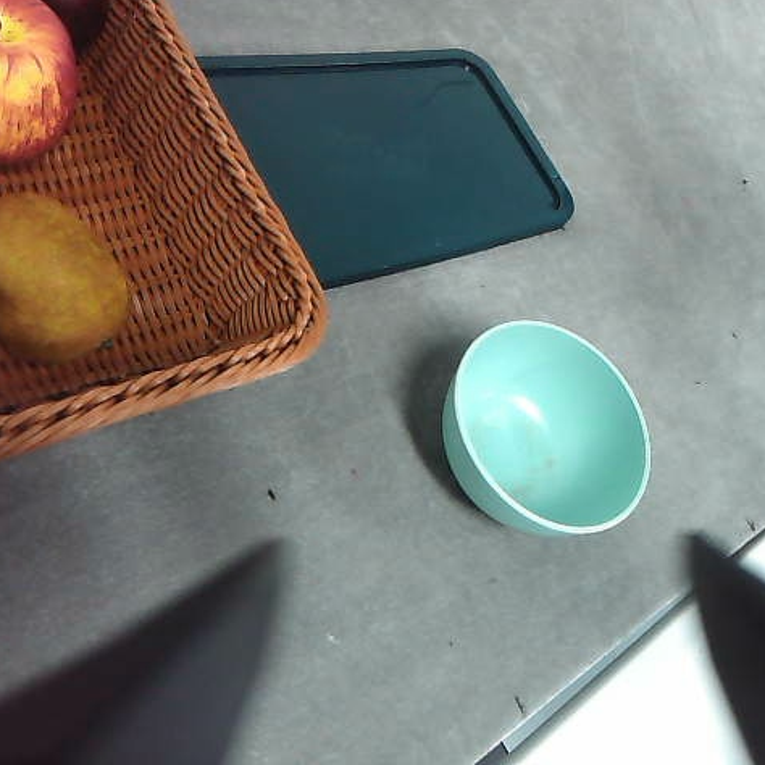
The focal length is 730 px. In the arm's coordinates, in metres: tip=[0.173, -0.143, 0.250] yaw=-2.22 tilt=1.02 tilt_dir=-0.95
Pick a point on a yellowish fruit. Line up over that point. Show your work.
Yellowish fruit: pixel (39, 283)
Spot straight below the gripper: (243, 744)
Gap right in the picture ≈ -0.115 m
Gap up in the picture ≈ 0.147 m
Picture right, in the arm's axes = (cos(yaw), sin(yaw)) = (cos(-2.22), sin(-2.22)) = (-0.605, -0.797)
Picture up, in the arm's axes = (-sin(yaw), cos(yaw)) = (0.797, -0.605)
Move = gap right · picture right + gap up · picture up = -0.115 · (-0.605, -0.797) + 0.147 · (0.797, -0.605) = (0.187, 0.003) m
New position = tip + move = (0.173, -0.143) + (0.187, 0.003) = (0.360, -0.140) m
Distance to move = √(0.187² + 0.003²) = 0.187 m
Lined up already (within 0.02 m)? 0.187 ≥ 0.02, so no
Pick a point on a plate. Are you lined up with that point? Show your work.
Plate: pixel (384, 152)
Spot straight below the gripper: (243, 744)
Gap right in the picture ≈ 0.023 m
Gap up in the picture ≈ 0.348 m
Picture right, in the arm's axes = (cos(yaw), sin(yaw)) = (cos(-2.22), sin(-2.22)) = (-0.605, -0.797)
Picture up, in the arm's axes = (-sin(yaw), cos(yaw)) = (0.797, -0.605)
Move = gap right · picture right + gap up · picture up = 0.023 · (-0.605, -0.797) + 0.348 · (0.797, -0.605) = (0.263, -0.229) m
New position = tip + move = (0.173, -0.143) + (0.263, -0.229) = (0.436, -0.372) m
Distance to move = √(0.263² + (-0.229)²) = 0.349 m
Lined up (within 0.02 m)? 0.349 ≥ 0.02, so no
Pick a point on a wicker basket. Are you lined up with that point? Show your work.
Wicker basket: pixel (199, 247)
Spot straight below the gripper: (243, 744)
Gap right in the picture ≈ -0.066 m
Gap up in the picture ≈ 0.211 m
Picture right, in the arm's axes = (cos(yaw), sin(yaw)) = (cos(-2.22), sin(-2.22)) = (-0.605, -0.797)
Picture up, in the arm's axes = (-sin(yaw), cos(yaw)) = (0.797, -0.605)
Move = gap right · picture right + gap up · picture up = -0.066 · (-0.605, -0.797) + 0.211 · (0.797, -0.605) = (0.208, -0.075) m
New position = tip + move = (0.173, -0.143) + (0.208, -0.075) = (0.381, -0.218) m
Distance to move = √(0.208² + (-0.075)²) = 0.221 m
Lined up (within 0.02 m)? 0.221 ≥ 0.02, so no
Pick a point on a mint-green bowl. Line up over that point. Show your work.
Mint-green bowl: pixel (547, 426)
Spot straight below the gripper: (243, 744)
Gap right in the picture ≈ 0.148 m
Gap up in the picture ≈ 0.181 m
Picture right, in the arm's axes = (cos(yaw), sin(yaw)) = (cos(-2.22), sin(-2.22)) = (-0.605, -0.797)
Picture up, in the arm's axes = (-sin(yaw), cos(yaw)) = (0.797, -0.605)
Move = gap right · picture right + gap up · picture up = 0.148 · (-0.605, -0.797) + 0.181 · (0.797, -0.605) = (0.055, -0.227) m
New position = tip + move = (0.173, -0.143) + (0.055, -0.227) = (0.228, -0.370) m
Distance to move = √(0.055² + (-0.227)²) = 0.234 m
Lined up already (within 0.02 m)? 0.234 ≥ 0.02, so no
